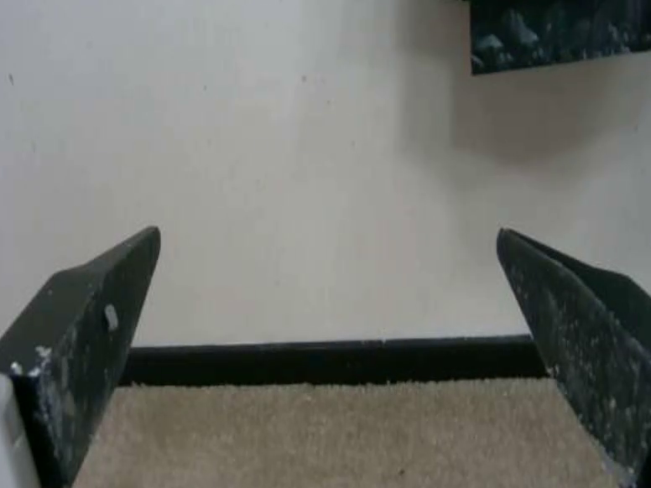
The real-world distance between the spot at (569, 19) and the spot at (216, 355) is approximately 490 mm.
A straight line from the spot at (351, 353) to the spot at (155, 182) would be 309 mm long.
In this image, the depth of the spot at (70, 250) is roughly 513 mm.
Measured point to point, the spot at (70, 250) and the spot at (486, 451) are 559 mm apart.
